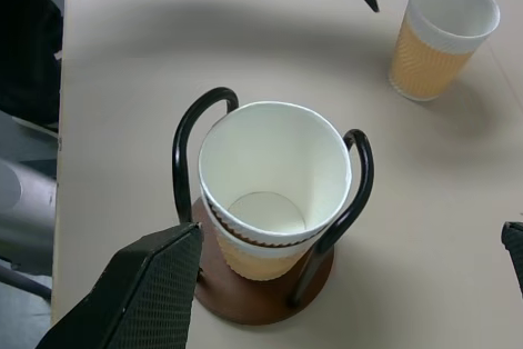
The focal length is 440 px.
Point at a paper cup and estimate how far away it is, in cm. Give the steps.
Pixel: (451, 15)
Endpoints: (407, 12), (465, 61)
Apparent span = √((465 - 407)² + (61 - 12)²) = 76 px
True span ≈ 5.9 cm
Distance = focal length × true span / apparent span = 440 × 5.9 / 76 = 34.2 cm
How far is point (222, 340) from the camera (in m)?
0.27
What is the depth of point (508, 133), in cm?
39.4
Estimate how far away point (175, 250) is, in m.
0.09
